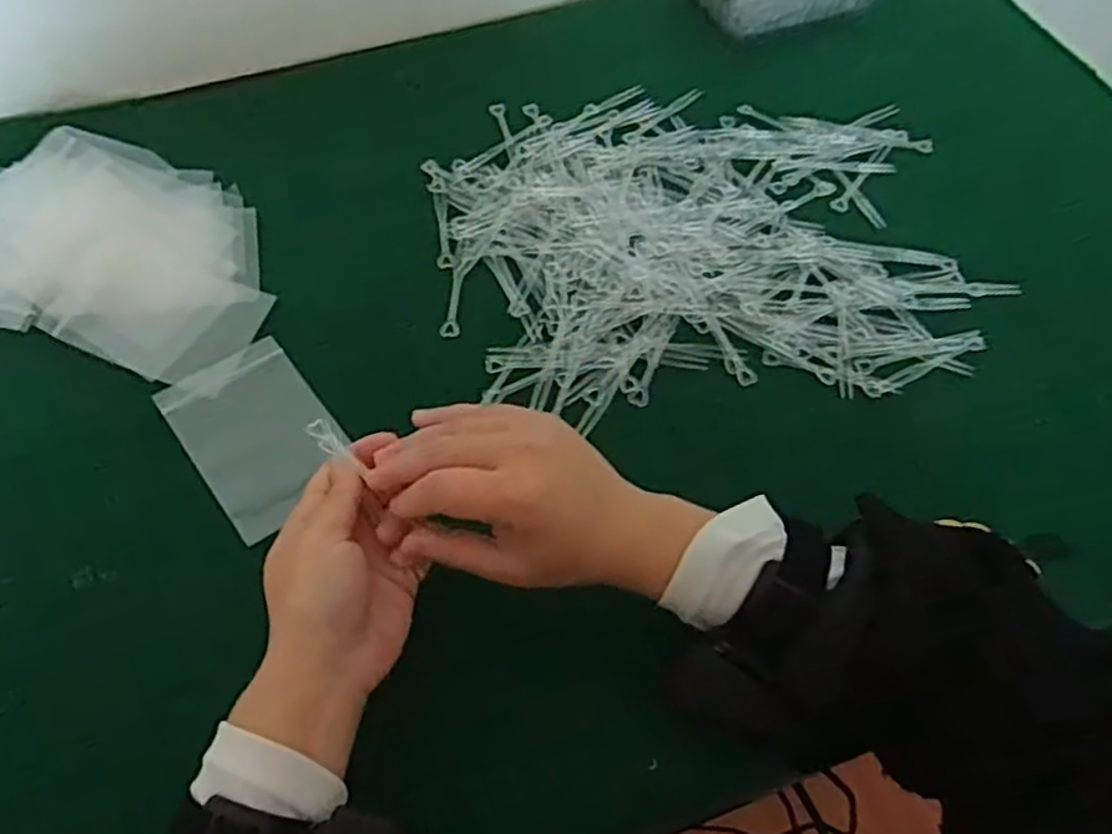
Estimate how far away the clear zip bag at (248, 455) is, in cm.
48.2
